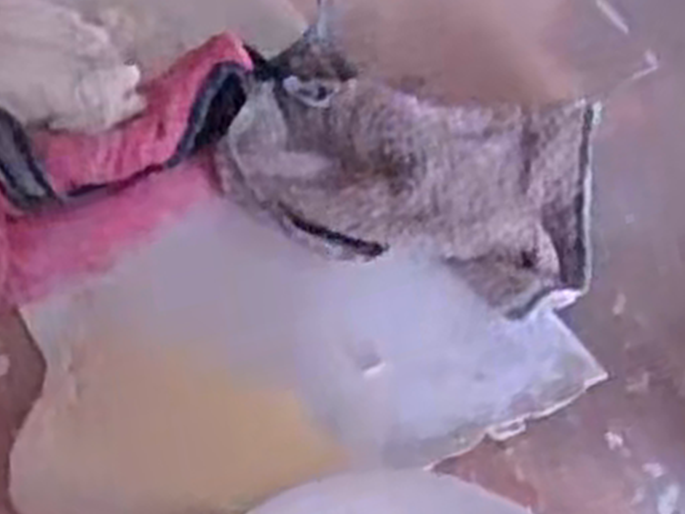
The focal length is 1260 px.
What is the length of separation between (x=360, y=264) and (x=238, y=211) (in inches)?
2.70

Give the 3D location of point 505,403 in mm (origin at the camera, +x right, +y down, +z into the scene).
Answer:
(79, 71, 609)

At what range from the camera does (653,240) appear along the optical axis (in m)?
0.676

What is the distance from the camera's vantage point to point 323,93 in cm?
68.7

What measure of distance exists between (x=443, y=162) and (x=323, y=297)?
3.71 inches

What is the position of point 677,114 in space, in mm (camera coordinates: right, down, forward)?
(196, -83, 739)

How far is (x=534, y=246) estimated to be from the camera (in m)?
0.638

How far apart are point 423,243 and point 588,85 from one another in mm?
182

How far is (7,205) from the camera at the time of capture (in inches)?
25.21

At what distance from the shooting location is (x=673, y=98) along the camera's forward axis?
74.7cm

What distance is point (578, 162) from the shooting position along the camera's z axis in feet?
2.230

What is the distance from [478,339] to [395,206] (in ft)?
0.263

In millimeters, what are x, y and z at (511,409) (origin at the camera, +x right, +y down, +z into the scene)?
(82, 74, 608)

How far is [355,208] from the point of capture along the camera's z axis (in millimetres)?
650

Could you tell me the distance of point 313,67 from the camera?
715mm

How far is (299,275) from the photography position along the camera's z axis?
0.637 m
